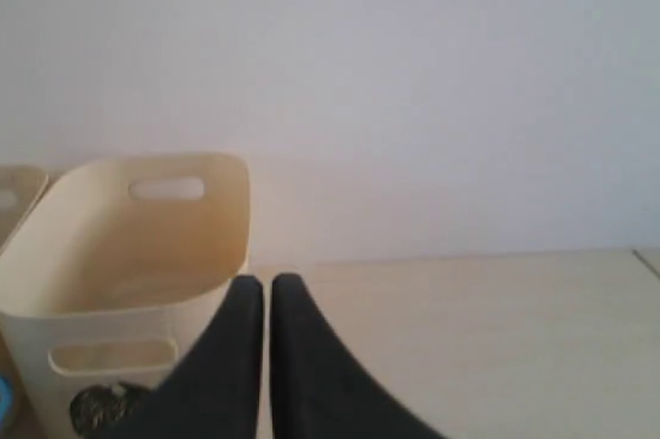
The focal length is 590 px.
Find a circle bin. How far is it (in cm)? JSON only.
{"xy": [109, 283], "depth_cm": 58.9}
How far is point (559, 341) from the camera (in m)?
0.518
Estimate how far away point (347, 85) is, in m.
0.546
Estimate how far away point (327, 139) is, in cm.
56.9
